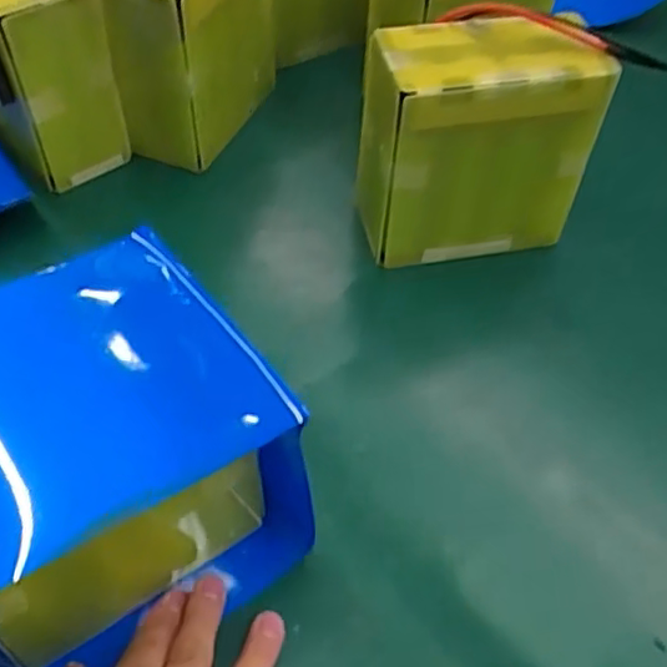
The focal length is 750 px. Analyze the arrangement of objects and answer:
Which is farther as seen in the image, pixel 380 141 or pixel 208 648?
pixel 380 141

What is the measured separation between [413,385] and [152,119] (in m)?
0.32

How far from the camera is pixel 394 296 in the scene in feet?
1.75

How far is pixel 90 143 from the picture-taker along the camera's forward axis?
543 millimetres

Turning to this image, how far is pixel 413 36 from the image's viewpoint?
47.9 centimetres

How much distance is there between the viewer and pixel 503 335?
53.2 centimetres

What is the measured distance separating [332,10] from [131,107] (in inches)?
9.06

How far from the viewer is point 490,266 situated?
557 mm

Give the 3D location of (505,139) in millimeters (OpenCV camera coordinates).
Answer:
(109, -124, 481)

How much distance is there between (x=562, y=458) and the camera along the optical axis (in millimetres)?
507

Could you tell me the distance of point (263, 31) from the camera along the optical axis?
0.69 m

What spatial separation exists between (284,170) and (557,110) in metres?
0.23

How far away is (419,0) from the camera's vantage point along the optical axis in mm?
575

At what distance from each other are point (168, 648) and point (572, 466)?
0.29 meters

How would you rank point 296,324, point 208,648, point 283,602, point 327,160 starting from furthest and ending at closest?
1. point 327,160
2. point 296,324
3. point 283,602
4. point 208,648

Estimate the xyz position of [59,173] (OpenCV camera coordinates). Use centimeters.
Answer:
(-20.8, -12.1, 56.7)

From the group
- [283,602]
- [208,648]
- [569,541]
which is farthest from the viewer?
[569,541]

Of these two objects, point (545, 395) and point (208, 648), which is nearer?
point (208, 648)

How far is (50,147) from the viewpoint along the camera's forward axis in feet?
1.80

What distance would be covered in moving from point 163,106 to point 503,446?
1.226 feet

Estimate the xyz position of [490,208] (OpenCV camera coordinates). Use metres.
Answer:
(0.109, -0.087, 0.526)

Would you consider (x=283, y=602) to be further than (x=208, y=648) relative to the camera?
Yes

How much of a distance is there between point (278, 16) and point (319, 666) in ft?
1.87
